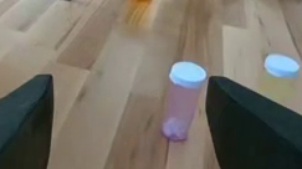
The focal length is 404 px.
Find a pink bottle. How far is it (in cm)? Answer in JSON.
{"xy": [184, 101], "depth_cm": 30.8}
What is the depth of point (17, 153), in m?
0.07
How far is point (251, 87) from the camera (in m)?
0.41
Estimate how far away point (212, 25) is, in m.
0.53
